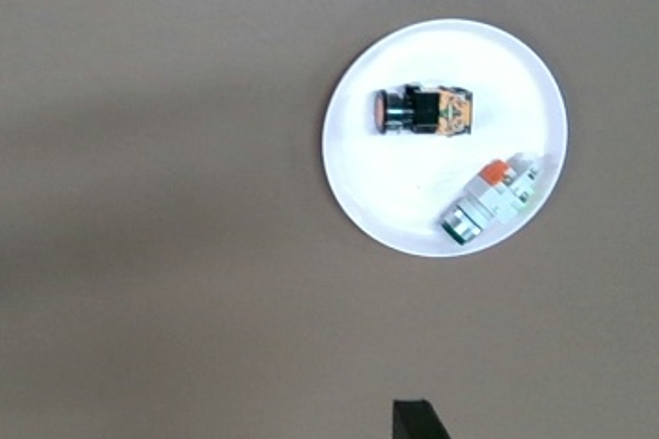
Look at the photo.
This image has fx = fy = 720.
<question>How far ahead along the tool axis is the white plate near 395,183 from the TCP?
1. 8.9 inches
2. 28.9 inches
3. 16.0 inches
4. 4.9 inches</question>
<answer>3.</answer>
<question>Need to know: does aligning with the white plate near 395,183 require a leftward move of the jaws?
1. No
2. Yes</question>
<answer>1.</answer>
